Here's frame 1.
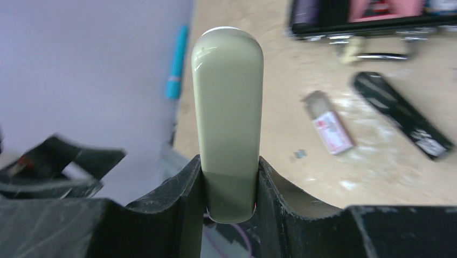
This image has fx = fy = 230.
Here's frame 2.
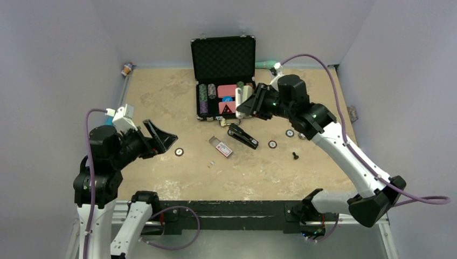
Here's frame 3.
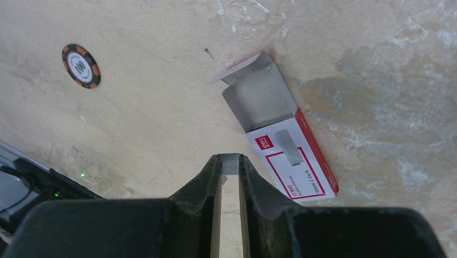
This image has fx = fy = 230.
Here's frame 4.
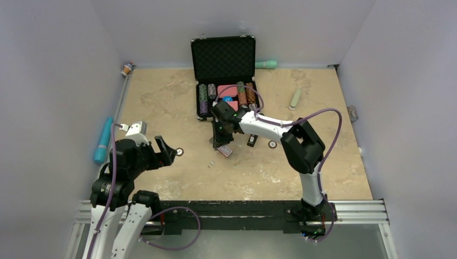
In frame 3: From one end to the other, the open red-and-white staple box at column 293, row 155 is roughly 10.8 centimeters.
